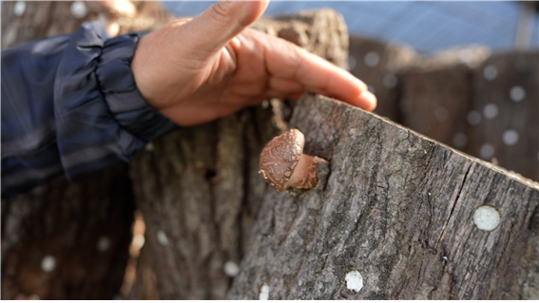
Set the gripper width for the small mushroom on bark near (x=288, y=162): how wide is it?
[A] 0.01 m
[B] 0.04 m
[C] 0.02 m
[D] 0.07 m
B
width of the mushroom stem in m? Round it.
0.02 m
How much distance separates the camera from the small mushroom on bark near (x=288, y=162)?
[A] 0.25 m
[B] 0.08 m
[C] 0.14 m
A
